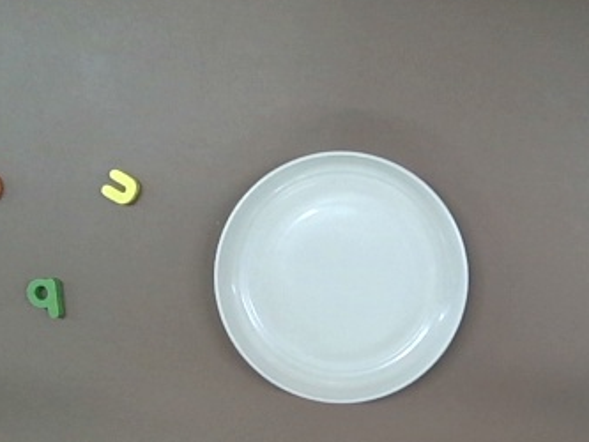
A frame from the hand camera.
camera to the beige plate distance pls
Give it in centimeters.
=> 55.5 cm
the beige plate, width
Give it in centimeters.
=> 20.2 cm
